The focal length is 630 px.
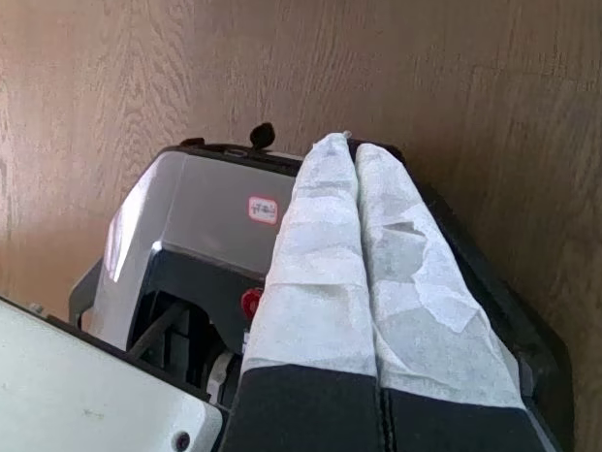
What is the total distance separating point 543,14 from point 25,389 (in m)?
0.570

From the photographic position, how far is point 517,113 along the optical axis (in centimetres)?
64.6

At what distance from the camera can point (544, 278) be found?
0.664 meters

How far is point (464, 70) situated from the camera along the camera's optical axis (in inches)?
26.23

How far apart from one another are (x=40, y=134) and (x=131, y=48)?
285 millimetres

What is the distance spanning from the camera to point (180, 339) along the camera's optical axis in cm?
67.5

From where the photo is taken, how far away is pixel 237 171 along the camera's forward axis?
0.536 metres

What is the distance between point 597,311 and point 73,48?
852 mm

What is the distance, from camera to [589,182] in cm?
62.2

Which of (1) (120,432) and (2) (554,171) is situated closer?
(1) (120,432)

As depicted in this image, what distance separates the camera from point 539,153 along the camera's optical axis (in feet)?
2.104

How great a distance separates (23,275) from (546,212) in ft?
3.195

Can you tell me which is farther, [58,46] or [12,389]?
[58,46]

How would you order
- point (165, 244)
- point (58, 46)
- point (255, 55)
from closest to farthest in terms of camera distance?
point (165, 244) < point (255, 55) < point (58, 46)

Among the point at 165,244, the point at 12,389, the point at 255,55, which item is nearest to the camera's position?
the point at 12,389

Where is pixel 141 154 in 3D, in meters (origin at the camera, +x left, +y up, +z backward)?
(0.248, 0.111, -0.963)

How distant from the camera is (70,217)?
3.572ft

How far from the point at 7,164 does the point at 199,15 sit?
55.6cm

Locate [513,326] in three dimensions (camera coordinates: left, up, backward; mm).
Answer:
(-165, -78, -492)

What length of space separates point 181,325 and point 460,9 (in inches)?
17.60

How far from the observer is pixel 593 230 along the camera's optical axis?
62.8 centimetres

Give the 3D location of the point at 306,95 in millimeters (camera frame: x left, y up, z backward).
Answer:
(-8, 164, -778)
